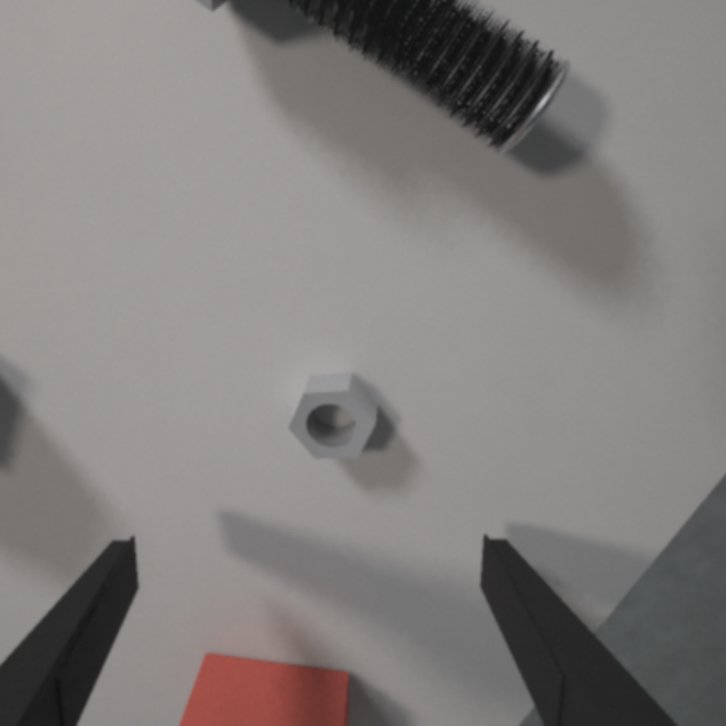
fingertip-nearest of the nut, the bolt	The nut.
Wrist image vertical direction from the tool axis for point [221, 409]	Up.
point [221, 409] left-right relation to gripper	Left.
